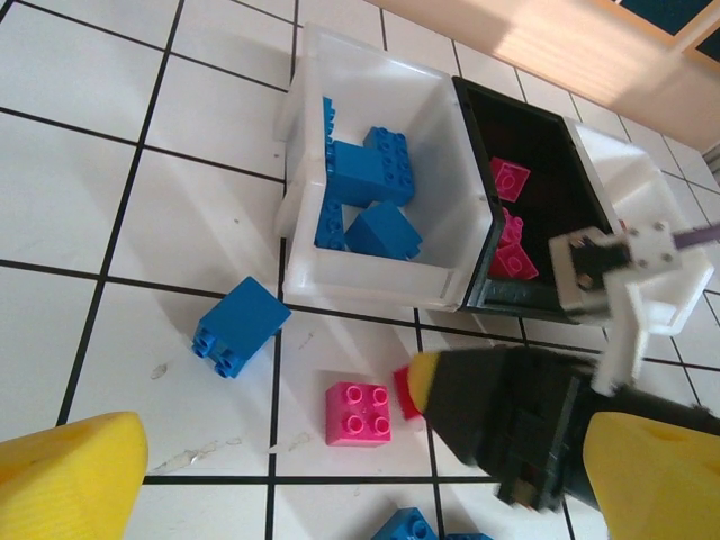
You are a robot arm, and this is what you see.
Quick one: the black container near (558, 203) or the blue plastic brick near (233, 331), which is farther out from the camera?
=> black container
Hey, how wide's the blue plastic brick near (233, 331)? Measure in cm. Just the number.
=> 3.1
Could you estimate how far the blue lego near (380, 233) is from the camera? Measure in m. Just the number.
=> 0.296
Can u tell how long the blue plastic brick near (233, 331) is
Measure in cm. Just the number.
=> 4.6
